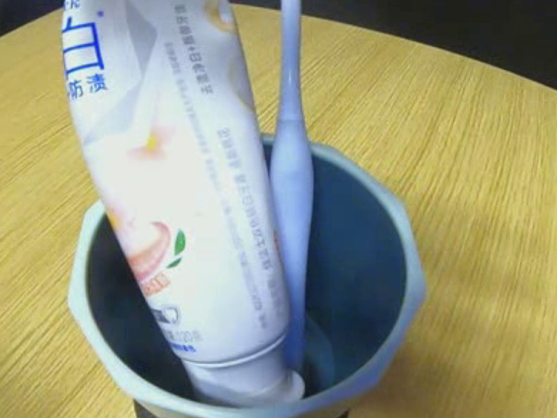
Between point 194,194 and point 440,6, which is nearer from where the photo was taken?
point 194,194

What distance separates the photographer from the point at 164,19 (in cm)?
9.0

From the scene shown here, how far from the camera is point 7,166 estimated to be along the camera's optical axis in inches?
12.31

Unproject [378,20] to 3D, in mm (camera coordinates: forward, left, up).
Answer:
(456, -111, 235)

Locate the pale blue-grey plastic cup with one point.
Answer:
(375, 290)

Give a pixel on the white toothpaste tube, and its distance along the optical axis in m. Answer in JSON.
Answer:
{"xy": [170, 154], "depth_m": 0.094}

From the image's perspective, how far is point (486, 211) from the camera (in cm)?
27.6

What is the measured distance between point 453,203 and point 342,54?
0.731 ft

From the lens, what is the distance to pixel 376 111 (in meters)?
0.351

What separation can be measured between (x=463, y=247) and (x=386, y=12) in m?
0.322

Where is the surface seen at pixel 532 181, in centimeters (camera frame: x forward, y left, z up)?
(30.0, -18.6, 2.7)

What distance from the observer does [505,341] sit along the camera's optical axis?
20.9 centimetres

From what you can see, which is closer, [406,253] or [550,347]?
[406,253]

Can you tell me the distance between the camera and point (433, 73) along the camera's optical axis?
405 millimetres

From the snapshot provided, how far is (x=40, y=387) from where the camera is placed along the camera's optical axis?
0.188 m

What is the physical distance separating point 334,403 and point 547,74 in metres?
0.455

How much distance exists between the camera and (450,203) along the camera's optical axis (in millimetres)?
280

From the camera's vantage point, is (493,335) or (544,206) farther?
(544,206)

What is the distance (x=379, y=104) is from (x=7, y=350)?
1.076 ft
